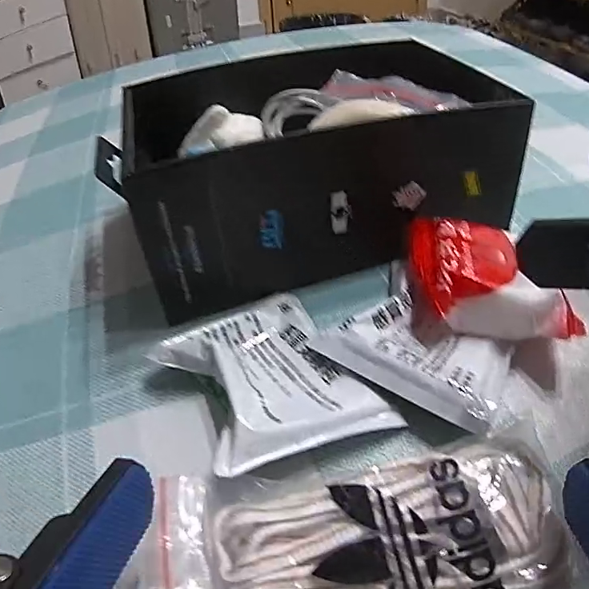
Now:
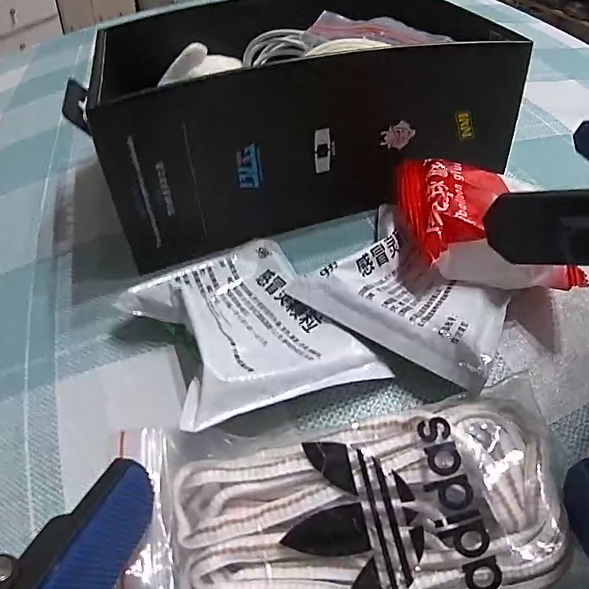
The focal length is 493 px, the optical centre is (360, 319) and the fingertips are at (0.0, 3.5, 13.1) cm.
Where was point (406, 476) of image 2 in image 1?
[421, 512]
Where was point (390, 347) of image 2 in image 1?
[405, 396]
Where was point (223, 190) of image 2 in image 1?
[247, 250]
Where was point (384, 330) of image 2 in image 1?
[398, 381]
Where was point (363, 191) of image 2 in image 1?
[377, 248]
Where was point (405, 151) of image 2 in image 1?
[416, 211]
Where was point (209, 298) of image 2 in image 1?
[236, 351]
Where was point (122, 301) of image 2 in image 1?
[155, 353]
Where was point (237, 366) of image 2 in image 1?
[265, 416]
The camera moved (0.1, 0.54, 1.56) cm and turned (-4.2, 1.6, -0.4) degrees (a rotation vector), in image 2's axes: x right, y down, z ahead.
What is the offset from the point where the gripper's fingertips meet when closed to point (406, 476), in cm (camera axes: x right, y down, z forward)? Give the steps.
In image 1: (421, 512)
Lens distortion: too large to triangulate
Estimated depth: about 10.9 cm
Right of the camera: about 1.1 cm
Down from the camera: about 3.6 cm
From the fingertips = (right, down, depth) - fingertips = (1.1, 3.6, 10.9) - (0.0, 3.5, 13.1) = (1.1, 0.1, -2.2) cm
Would the fingertips close on that exact spot? yes
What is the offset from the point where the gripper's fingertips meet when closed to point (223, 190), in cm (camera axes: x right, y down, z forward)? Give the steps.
In image 1: (247, 250)
Lens distortion: too large to triangulate
Estimated depth: about 17.1 cm
Right of the camera: about -5.0 cm
Down from the camera: about -4.7 cm
From the fingertips = (right, down, depth) - fingertips = (-5.0, -4.7, 17.1) - (0.0, 3.5, 13.1) = (-5.0, -8.2, 4.0) cm
Would the fingertips close on that exact spot? no
